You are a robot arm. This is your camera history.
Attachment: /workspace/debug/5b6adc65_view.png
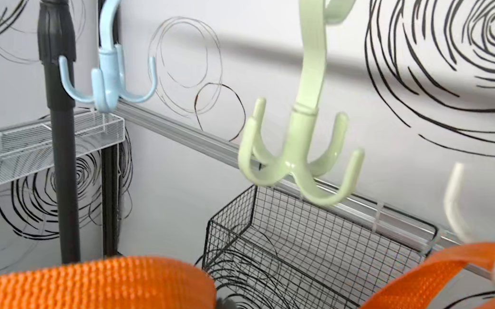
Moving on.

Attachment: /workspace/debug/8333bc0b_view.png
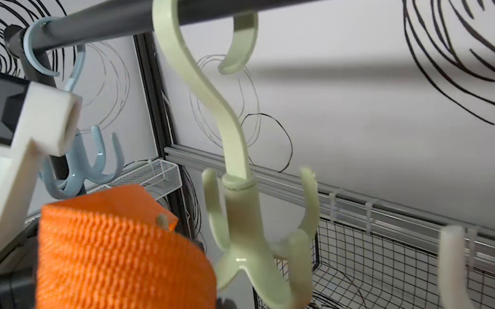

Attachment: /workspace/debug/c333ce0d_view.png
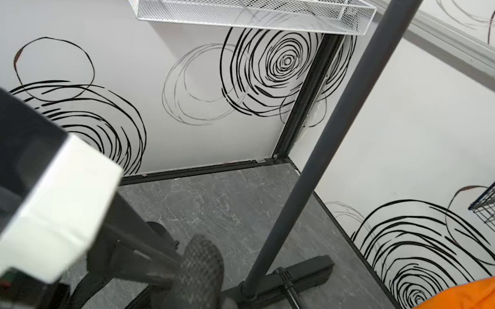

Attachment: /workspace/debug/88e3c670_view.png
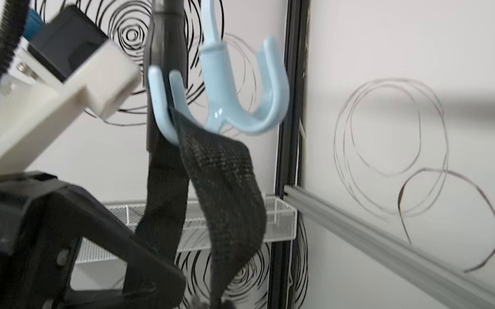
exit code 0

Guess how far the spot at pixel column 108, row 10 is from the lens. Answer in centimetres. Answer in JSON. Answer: {"estimate_cm": 50.0}
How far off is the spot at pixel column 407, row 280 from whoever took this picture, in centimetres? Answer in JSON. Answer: {"estimate_cm": 45.5}
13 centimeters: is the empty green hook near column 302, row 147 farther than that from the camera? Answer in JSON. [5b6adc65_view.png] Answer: {"estimate": true}
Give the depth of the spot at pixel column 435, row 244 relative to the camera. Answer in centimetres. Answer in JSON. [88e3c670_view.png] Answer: {"estimate_cm": 42.8}
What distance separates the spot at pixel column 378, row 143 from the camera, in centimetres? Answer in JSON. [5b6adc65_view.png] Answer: {"estimate_cm": 49.4}
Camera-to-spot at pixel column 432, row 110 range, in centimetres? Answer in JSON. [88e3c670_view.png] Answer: {"estimate_cm": 41.7}
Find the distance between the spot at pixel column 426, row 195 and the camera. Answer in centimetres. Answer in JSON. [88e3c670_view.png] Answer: {"estimate_cm": 43.5}
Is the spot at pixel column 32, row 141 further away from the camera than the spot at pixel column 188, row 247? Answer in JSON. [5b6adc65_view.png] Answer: {"estimate": false}
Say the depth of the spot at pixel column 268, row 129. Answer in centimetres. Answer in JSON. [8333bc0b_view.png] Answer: {"estimate_cm": 57.3}
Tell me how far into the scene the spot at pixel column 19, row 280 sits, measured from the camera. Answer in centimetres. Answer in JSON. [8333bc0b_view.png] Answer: {"estimate_cm": 12.0}
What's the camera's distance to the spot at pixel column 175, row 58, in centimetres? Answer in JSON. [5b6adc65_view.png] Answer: {"estimate_cm": 64.3}
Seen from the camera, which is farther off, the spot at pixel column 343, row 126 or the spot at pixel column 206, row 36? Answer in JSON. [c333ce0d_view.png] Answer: {"estimate": "spot at pixel column 206, row 36"}
